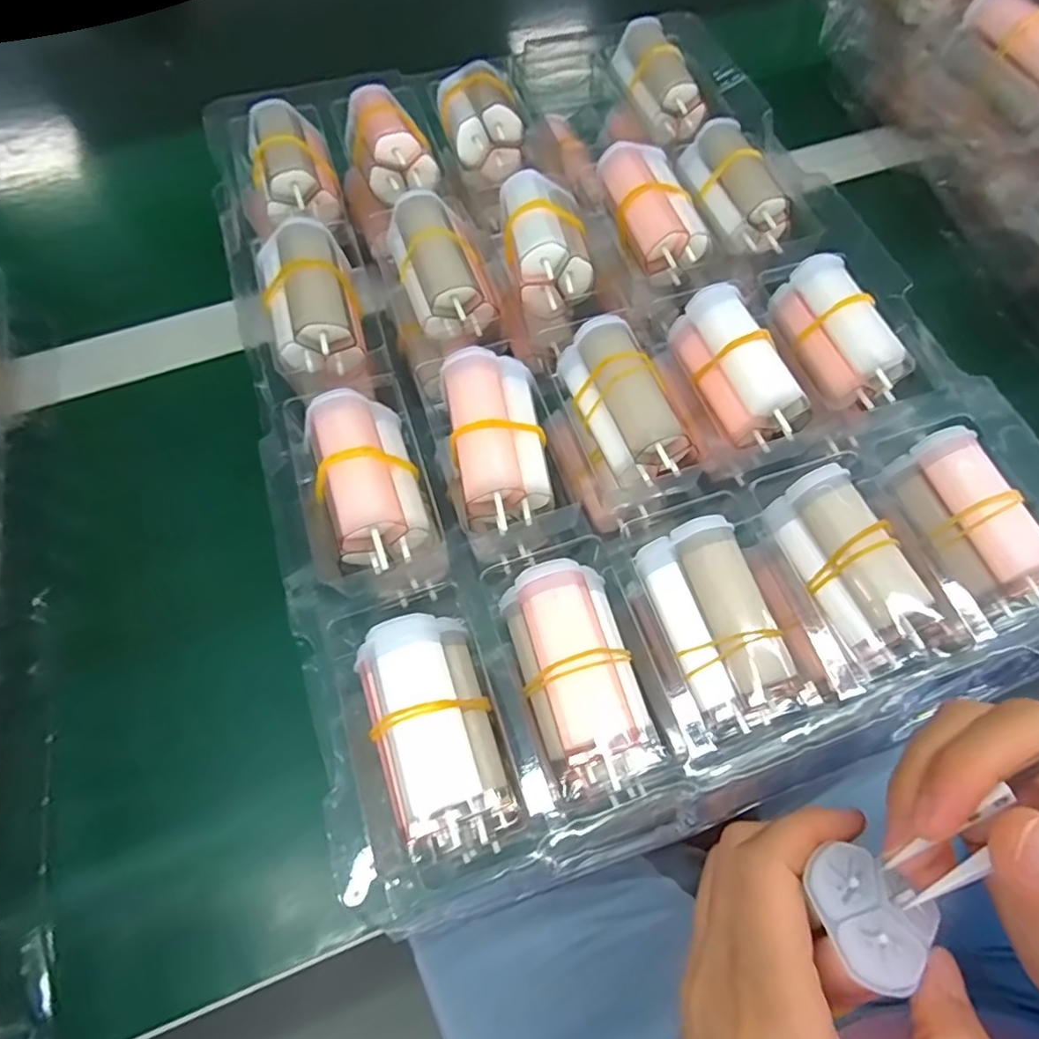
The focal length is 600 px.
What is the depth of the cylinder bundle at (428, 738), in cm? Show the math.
Opposite edges: (397, 618), (471, 857)
True size ≈ 7.9 cm
Apparent size = sqrt((471 - 397)^2 + (857 - 618)^2) = 250 px
Distance from the camera = focal length * true size / apparent size = 600 * 7.9 / 250 = 19.0 cm
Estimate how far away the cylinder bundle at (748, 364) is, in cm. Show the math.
Opposite edges: (700, 289), (791, 438)
True size ≈ 7.2 cm
Apparent size = sqrt((791 - 700)^2 + (438 - 289)^2) = 175 px
Distance from the camera = focal length * true size / apparent size = 600 * 7.2 / 175 = 24.7 cm
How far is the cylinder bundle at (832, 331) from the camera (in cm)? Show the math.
Opposite edges: (798, 264), (892, 401)
True size ≈ 7.0 cm
Apparent size = sqrt((892 - 798)^2 + (401 - 264)^2) = 166 px
Distance from the camera = focal length * true size / apparent size = 600 * 7.0 / 166 = 25.3 cm
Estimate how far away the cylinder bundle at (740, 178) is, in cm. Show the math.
Opposite edges: (702, 126), (779, 251)
True size ≈ 7.2 cm
Apparent size = sqrt((779 - 702)^2 + (251 - 126)^2) = 147 px
Distance from the camera = focal length * true size / apparent size = 600 * 7.2 / 147 = 29.4 cm
